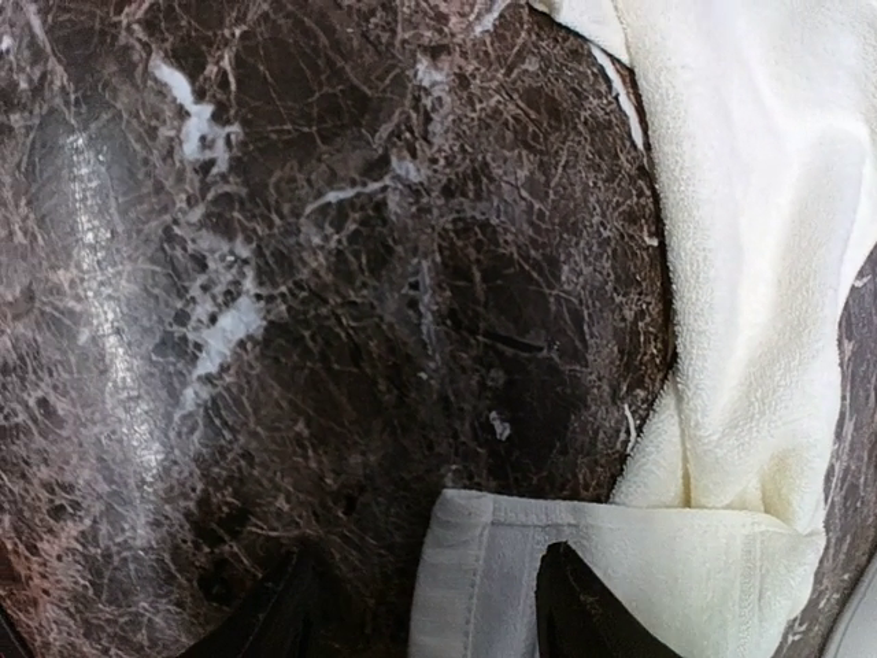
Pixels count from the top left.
Question: Looking at the image, is the white towel located at x=759, y=88 situated on the gripper's left or right?
[A] right [B] left
Answer: A

Question: How far is it, along the gripper's heading, from the fingertips to the white towel located at x=759, y=88?
[A] 0.09 meters [B] 0.06 meters [C] 0.13 meters
Answer: A

